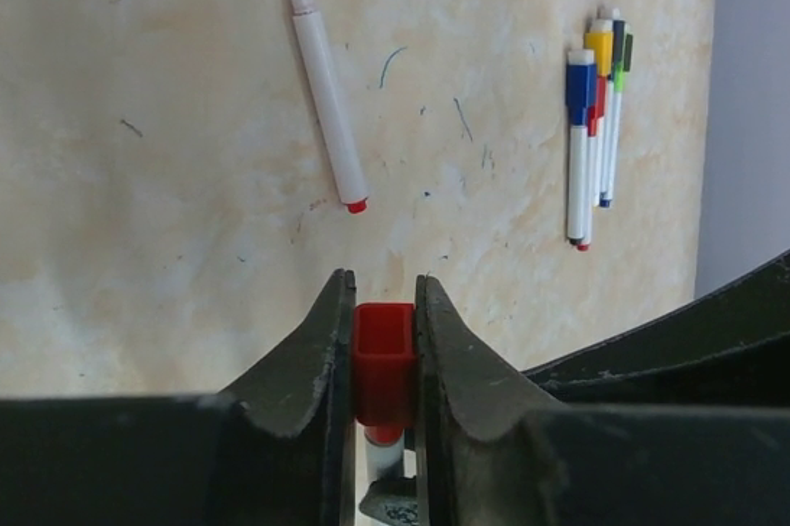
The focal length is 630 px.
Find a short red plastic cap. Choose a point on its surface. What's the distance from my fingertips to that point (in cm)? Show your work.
Where the fingertips would meet: pixel (388, 288), depth ≈ 14.9 cm
Short red plastic cap: pixel (383, 322), depth ≈ 11.9 cm
Forward = object depth - fingertip depth = 11.9 - 14.9 = -3.0 cm
Right of the fingertips ≈ -0.1 cm
Down from the fingertips ≈ 0.3 cm
Total distance = √(forward² + right² + down²) = √((-3.0)² + (-0.1)² + 0.3²) = 3.0 cm
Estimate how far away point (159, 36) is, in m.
0.167
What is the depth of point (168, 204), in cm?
17.7
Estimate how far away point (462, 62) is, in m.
0.271
